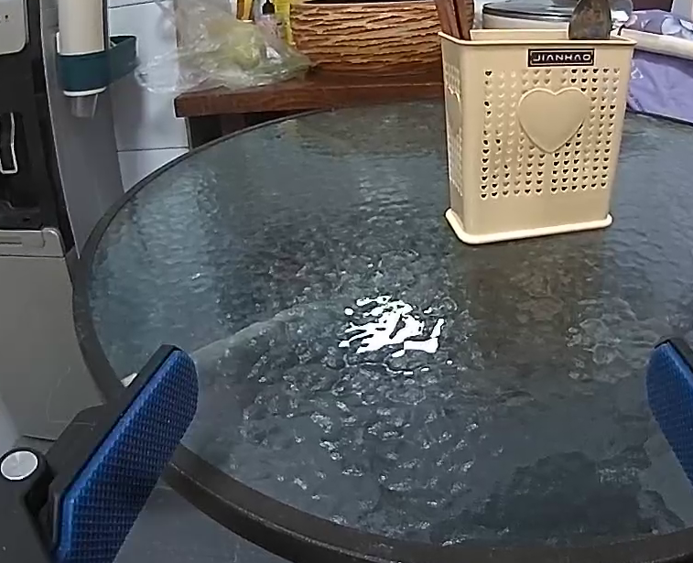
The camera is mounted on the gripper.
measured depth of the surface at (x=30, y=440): 1171 mm
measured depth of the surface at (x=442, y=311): 361 mm
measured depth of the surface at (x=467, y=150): 391 mm
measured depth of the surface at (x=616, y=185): 510 mm
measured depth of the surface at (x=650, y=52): 884 mm
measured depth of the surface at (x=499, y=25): 945 mm
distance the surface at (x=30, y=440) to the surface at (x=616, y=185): 1325 mm
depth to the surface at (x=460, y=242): 440 mm
